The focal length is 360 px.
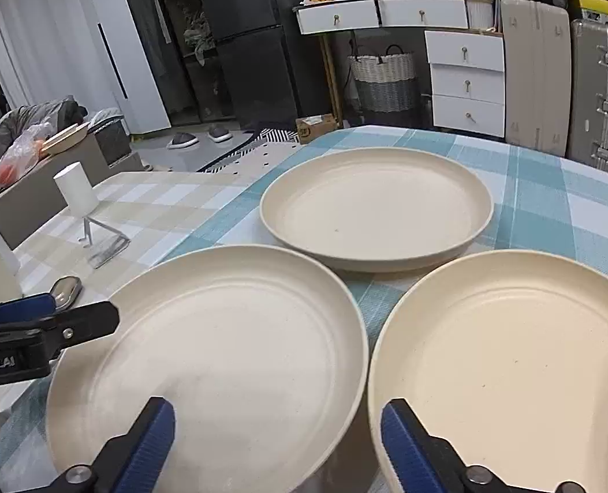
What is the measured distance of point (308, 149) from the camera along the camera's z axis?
50.5cm

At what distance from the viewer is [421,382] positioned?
0.17 metres

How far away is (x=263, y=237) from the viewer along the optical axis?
32.2 centimetres

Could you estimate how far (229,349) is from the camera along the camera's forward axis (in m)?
0.22

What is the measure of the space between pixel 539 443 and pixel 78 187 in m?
0.93

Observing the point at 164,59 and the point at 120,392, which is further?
the point at 164,59

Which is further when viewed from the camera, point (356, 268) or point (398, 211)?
point (398, 211)

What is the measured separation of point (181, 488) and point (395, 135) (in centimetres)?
50.7

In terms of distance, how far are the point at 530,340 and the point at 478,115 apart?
1733 mm

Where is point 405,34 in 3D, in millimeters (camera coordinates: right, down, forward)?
(579, -1228, 1688)

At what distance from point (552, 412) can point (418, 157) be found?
0.30 m

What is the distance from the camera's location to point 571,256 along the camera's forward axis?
0.807 feet

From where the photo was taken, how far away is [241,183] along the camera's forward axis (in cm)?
62.0

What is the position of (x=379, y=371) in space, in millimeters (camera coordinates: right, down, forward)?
(37, 59, 160)

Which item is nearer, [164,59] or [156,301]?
[156,301]

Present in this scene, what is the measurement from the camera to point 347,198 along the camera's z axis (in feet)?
1.15

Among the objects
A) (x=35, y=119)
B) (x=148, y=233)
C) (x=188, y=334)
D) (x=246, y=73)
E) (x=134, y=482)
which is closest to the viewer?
(x=134, y=482)

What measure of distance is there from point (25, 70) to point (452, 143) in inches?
145.38

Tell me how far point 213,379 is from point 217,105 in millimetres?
2728

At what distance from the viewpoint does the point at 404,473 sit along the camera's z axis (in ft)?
0.27

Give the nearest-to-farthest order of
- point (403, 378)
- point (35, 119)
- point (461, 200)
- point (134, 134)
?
point (403, 378) < point (461, 200) < point (35, 119) < point (134, 134)

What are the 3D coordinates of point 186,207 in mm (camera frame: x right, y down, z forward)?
(-204, -74, 600)

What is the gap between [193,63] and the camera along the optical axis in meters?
2.44
